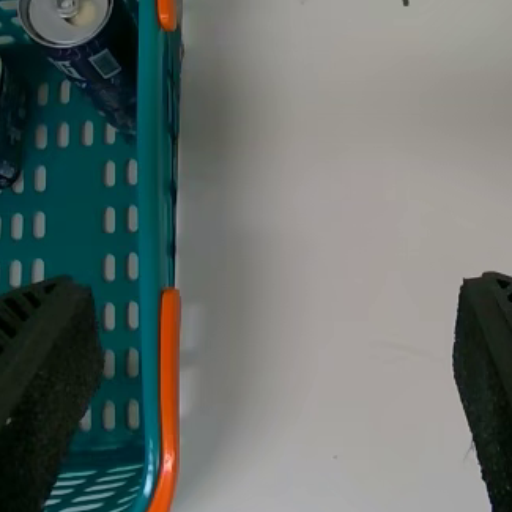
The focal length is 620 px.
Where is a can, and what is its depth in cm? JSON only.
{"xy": [71, 13], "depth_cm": 34.1}
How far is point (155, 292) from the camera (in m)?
0.260
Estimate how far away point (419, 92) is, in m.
0.339
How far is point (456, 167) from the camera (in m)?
0.331
